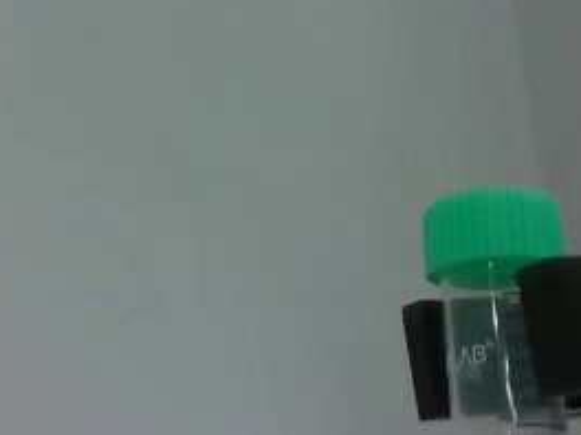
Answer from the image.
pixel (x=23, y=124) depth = 597mm.
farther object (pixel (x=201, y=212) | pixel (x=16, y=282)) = Pixel (x=201, y=212).
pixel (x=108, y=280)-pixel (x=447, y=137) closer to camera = Pixel (x=108, y=280).
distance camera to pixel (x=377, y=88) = 855mm.
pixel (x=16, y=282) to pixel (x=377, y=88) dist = 340mm.
